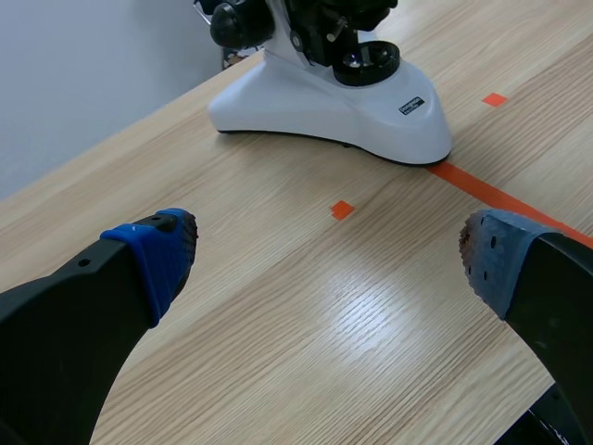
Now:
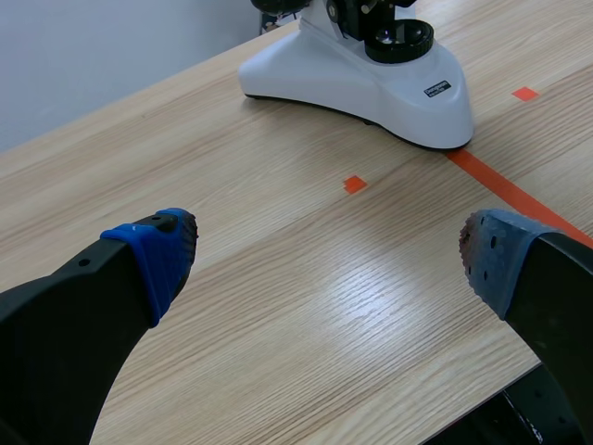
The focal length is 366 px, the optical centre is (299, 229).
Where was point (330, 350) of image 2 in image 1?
[344, 391]
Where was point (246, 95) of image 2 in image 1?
[219, 131]
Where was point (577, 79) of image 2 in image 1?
[541, 80]
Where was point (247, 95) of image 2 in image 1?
[220, 131]
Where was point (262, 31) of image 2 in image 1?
[225, 63]
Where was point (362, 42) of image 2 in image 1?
[330, 67]
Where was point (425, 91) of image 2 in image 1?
[400, 109]
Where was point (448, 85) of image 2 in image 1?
[422, 101]
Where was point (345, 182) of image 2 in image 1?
[332, 208]
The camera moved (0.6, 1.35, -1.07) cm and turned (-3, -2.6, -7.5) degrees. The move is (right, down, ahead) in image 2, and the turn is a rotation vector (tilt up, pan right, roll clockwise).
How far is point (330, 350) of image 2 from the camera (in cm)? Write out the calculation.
In image 1: (344, 391)
Lens distortion: small
With the camera's turn undone = (344, 391) rotated by (3, 2.6, 7.5) degrees = (340, 375)
Disparity in y = 375 - 350 = 25 px
Pixels from centre = 375 - 229 = 146 px
Depth = (focal length * move down - pixels from centre * move ahead) / disparity = (366 * 1.35 - 146 * (-1.07)) / 25 = (494.1 - (-156.22)) / 25 = 650.32 / 25 = 26.0 cm
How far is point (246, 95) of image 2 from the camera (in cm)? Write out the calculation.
In image 1: (219, 131)
Lens distortion: small
With the camera's turn undone = (219, 131) rotated by (3, 2.6, 7.5) degrees = (250, 102)
Disparity in y = 102 - 95 = 7 px, too small to triangulate
Estimated depth: about 48.3 cm
